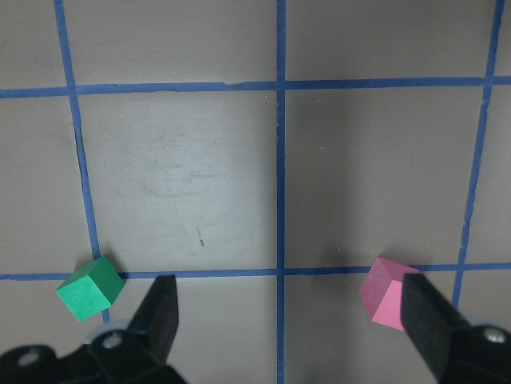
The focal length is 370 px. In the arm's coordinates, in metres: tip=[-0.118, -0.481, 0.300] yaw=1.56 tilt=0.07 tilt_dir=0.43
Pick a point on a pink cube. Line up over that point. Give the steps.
Pink cube: at (382, 287)
Where the gripper would land: (269, 157)
Error right in the picture ~ 0.133 m
Error up in the picture ~ -0.154 m
Picture right, in the arm's axes = (cos(yaw), sin(yaw)) = (cos(1.56), sin(1.56)) = (0.011, 1.000)
Picture up, in the arm's axes = (-sin(yaw), cos(yaw)) = (-1.000, 0.011)
Move = error right * picture right + error up * picture up = 0.133 * (0.011, 1.000) + (-0.154) * (-1.000, 0.011) = (0.155, 0.131) m
Target = tip + move = (-0.118, -0.481) + (0.155, 0.131) = (0.037, -0.350) m
Length of the move = sqrt(0.155**2 + 0.131**2) = 0.203 m
Lined up before the move (within 0.02 m)? 0.203 >= 0.02, so no
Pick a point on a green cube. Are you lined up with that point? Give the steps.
Green cube: at (93, 287)
Where the gripper would land: (269, 157)
Error right in the picture ~ -0.213 m
Error up in the picture ~ -0.143 m
Picture right, in the arm's axes = (cos(yaw), sin(yaw)) = (cos(1.56), sin(1.56)) = (0.011, 1.000)
Picture up, in the arm's axes = (-sin(yaw), cos(yaw)) = (-1.000, 0.011)
Move = error right * picture right + error up * picture up = -0.213 * (0.011, 1.000) + (-0.143) * (-1.000, 0.011) = (0.141, -0.215) m
Target = tip + move = (-0.118, -0.481) + (0.141, -0.215) = (0.023, -0.696) m
Length of the move = sqrt(0.141**2 + (-0.215)**2) = 0.257 m
Lined up (within 0.02 m)? 0.257 >= 0.02, so no
